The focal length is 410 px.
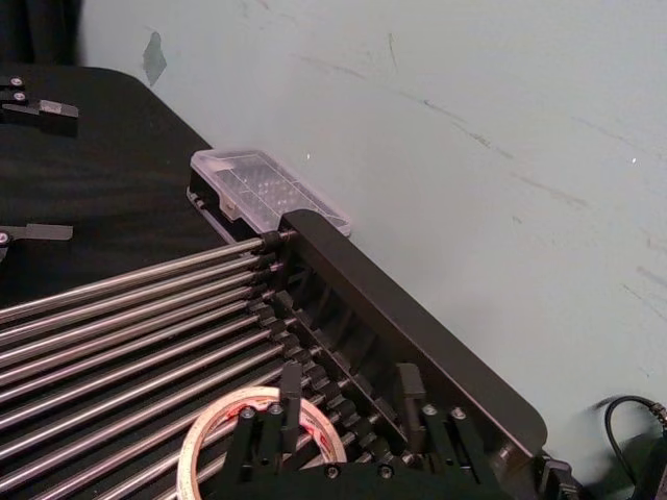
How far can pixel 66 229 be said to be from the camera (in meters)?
0.195

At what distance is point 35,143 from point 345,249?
0.381 m

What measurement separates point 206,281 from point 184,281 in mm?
21

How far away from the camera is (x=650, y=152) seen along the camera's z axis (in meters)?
0.224

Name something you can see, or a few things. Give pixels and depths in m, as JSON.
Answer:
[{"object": "tape", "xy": [193, 450], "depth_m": 0.213}]

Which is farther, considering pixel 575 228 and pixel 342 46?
pixel 342 46

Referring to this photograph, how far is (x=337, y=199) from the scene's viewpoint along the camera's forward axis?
1.349ft

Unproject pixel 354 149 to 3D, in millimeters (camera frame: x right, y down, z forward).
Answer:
(17, -98, 378)

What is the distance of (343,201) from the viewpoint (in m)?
0.406

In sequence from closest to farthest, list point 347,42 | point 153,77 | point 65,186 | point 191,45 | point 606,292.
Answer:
point 606,292 → point 347,42 → point 65,186 → point 191,45 → point 153,77

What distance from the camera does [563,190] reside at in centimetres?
26.1

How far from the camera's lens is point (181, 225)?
15.67 inches

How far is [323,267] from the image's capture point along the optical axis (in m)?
0.284

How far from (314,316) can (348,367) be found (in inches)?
1.82

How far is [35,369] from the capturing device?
22.5cm

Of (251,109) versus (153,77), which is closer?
(251,109)

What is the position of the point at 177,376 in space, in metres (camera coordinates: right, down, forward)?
(-0.101, 0.077, 0.261)

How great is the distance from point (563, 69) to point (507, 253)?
12.3cm
